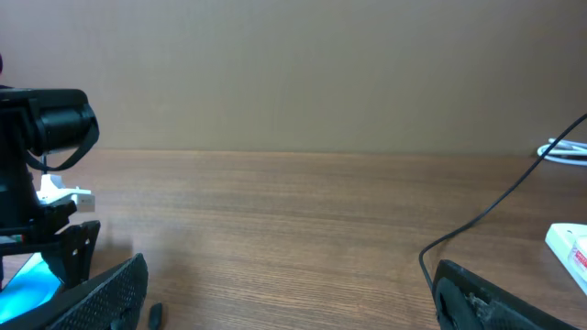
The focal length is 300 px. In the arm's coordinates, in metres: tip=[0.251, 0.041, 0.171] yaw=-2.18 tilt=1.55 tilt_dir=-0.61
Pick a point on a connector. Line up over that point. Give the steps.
Connector: at (157, 314)
Where the gripper would land: below the image
Error right in the image ~ -0.146 m
Error up in the image ~ 0.127 m
Image right, in the arm's axes = (cos(yaw), sin(yaw)) = (cos(-2.18), sin(-2.18)) = (-0.572, -0.820)
Image up, in the arm's axes = (-sin(yaw), cos(yaw)) = (0.820, -0.572)
Move = error right * image right + error up * image up = -0.146 * (-0.572, -0.820) + 0.127 * (0.820, -0.572) = (0.188, 0.047) m
Target = tip + move = (0.251, 0.041) + (0.188, 0.047) = (0.439, 0.088) m
Length of the move = sqrt(0.188**2 + 0.047**2) = 0.194 m
Lined up before the move (within 0.02 m)? 0.194 >= 0.02, so no
